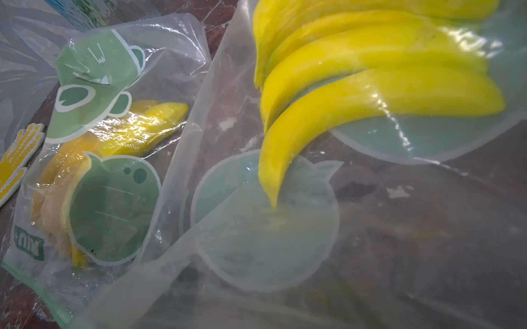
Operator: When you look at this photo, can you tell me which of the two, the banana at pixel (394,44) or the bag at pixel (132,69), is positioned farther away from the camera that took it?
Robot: The bag is further.
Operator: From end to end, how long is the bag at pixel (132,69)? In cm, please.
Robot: It comes to about 30.7 centimeters.
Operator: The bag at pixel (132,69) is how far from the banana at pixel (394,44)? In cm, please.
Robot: They're about 25.7 centimeters apart.
